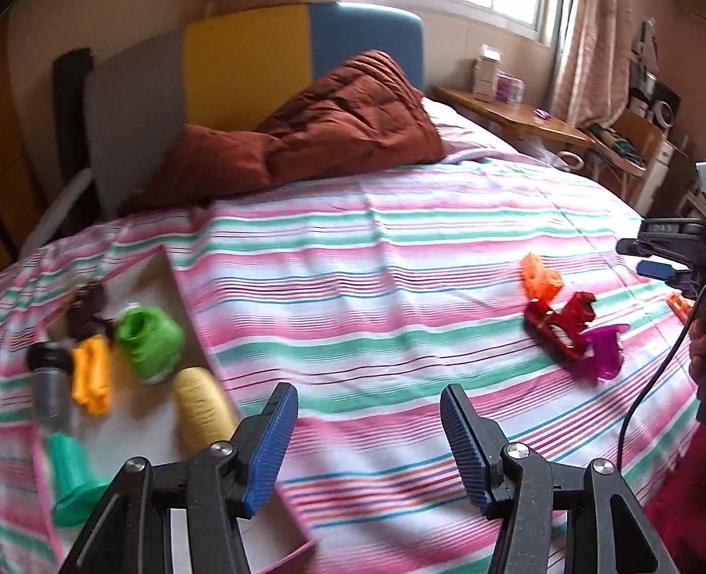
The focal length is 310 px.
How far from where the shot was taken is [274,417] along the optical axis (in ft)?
0.30

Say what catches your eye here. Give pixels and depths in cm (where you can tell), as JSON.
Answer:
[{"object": "pale yellow cylinder", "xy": [202, 404], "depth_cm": 16.0}, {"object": "white tray", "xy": [170, 278]}, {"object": "striped bed", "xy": [396, 268], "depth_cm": 29.9}, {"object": "rumpled brown quilt", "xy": [330, 122], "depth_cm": 42.0}, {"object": "little jar", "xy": [49, 384]}, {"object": "bright green roll", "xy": [149, 339], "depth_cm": 18.7}]

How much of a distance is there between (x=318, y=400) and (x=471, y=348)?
0.13 m

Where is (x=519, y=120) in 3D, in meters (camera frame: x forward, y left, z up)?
(0.806, -0.540, 0.564)

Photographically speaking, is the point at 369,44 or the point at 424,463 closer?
the point at 424,463

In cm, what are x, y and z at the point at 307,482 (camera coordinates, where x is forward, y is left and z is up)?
(15.8, 2.9, -11.7)

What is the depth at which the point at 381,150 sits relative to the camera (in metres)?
0.44

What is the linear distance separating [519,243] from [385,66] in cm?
48.0

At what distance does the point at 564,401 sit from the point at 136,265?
426 millimetres

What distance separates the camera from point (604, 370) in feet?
0.67

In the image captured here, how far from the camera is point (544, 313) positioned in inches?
9.68

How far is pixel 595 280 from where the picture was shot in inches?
12.22

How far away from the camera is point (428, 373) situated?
8.68 inches

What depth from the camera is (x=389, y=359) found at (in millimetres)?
229

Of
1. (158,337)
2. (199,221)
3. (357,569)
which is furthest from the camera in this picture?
(199,221)

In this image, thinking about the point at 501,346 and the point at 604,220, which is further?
the point at 604,220

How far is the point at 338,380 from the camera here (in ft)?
0.71

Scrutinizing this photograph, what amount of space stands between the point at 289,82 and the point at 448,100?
63.8cm
